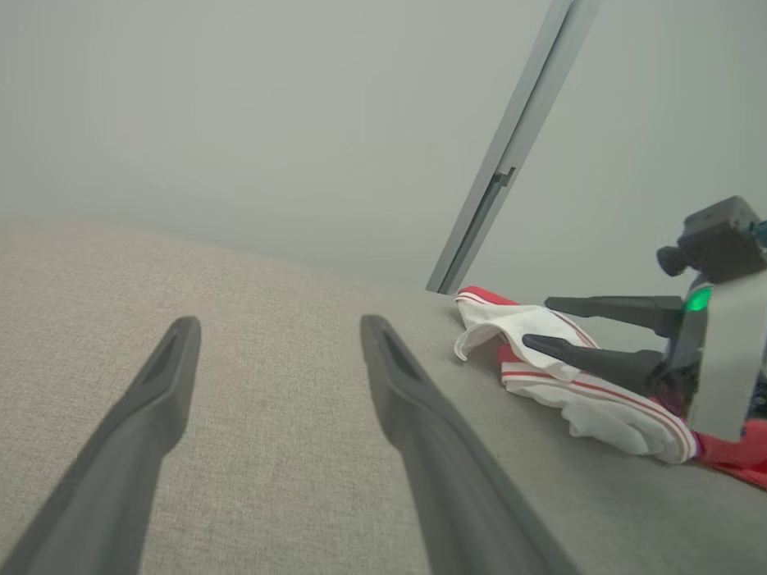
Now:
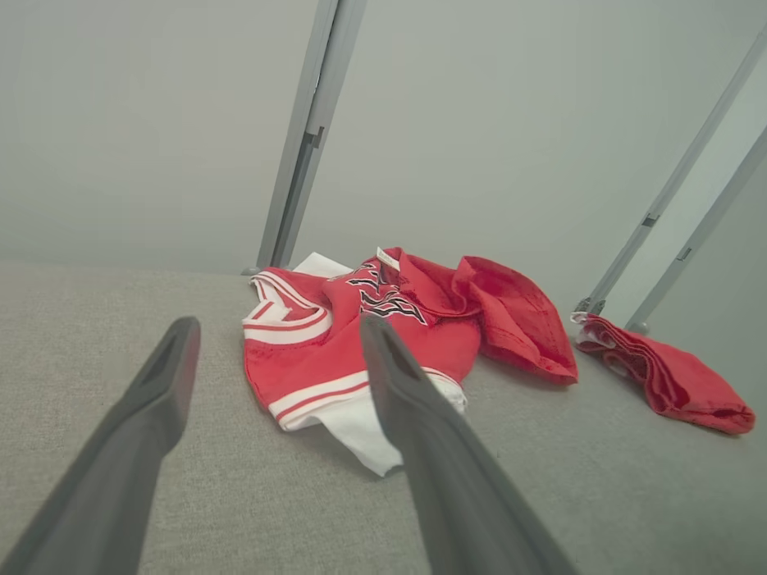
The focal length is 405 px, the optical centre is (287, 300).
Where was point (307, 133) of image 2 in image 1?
[497, 173]
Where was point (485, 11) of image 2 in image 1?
[705, 63]
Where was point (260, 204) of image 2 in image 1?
[441, 232]
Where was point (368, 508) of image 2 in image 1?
[558, 470]
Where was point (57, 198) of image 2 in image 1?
[278, 211]
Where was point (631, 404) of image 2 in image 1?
out of view
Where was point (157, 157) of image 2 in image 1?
[361, 185]
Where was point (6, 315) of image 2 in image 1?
[280, 287]
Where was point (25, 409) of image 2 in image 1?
[311, 345]
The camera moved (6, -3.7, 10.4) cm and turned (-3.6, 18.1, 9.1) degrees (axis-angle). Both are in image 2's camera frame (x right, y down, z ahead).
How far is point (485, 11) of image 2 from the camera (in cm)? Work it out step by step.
Match in image 1: (705, 63)
Lens distortion: too large to triangulate
Estimated depth ≈ 63.4 cm
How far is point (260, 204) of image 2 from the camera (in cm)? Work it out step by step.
Match in image 1: (441, 232)
Lens distortion: small
Without the rotation = (441, 232) rotated by (3.6, -18.1, -9.1) degrees = (294, 198)
Shift in x = 294 - 260 = 34 px
Pixels from centre = 294 - 287 = 7 px
Depth = (focal length · move right - pixels from centre · move ahead) / shift = (405 · 6 - 7 · 10.4) / 34 = (2430 - 72.8) / 34 = 2357.2 / 34 = 69.3 cm
